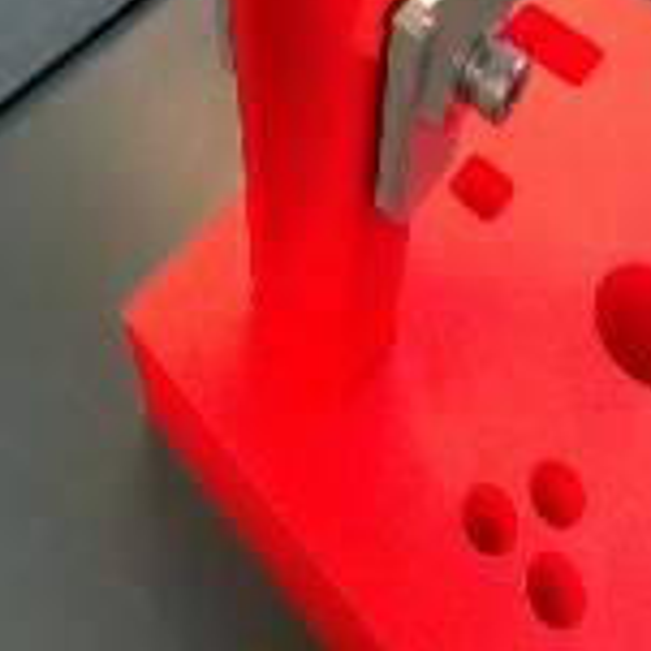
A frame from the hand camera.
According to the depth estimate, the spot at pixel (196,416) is 8.0 inches from the camera.
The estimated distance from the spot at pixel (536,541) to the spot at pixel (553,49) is 6.5 inches.
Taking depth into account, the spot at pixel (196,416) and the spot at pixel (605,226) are 5.7 inches apart.
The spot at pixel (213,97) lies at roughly 12.7 inches from the camera.
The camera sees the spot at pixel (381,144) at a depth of 4.9 inches.
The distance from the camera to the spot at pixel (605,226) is 9.1 inches.
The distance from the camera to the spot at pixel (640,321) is 9.4 inches.
